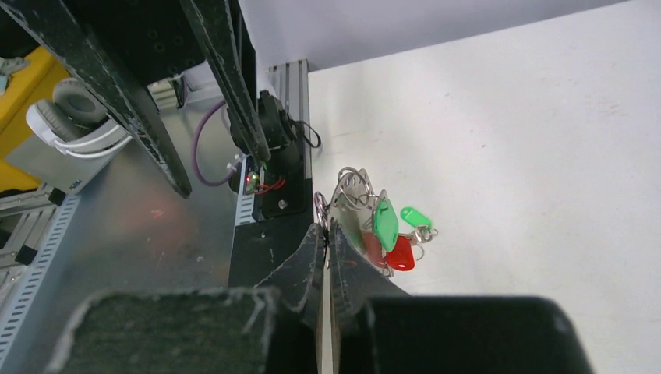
Input: Need depth of the spot at pixel (469,55) from the camera. Use cm. A rough figure will do. Just the number.
Output: 65
Input: Need depth of the spot at pixel (566,135) from the camera. Use cm. A rough figure will do. Just the number.
Output: 50
Input: Need depth of the spot at pixel (469,76) from the camera. Use cm. A rough figure will do. Just the number.
Output: 61
Input: Need depth of the spot at pixel (504,207) from the camera. Use cm. A rough figure will do. Just the number.
Output: 45
Input: Need depth of the spot at pixel (284,159) from the camera. Use cm. A rough figure will do. Just the number.
Output: 54
Input: Need depth of the spot at pixel (119,88) from the camera. Use cm. A rough figure will do. Just the number.
Output: 14
Input: How far into the scene is the spot at pixel (636,343), counting from the camera? Use cm. A rough figure will do. Just the number.
Output: 34
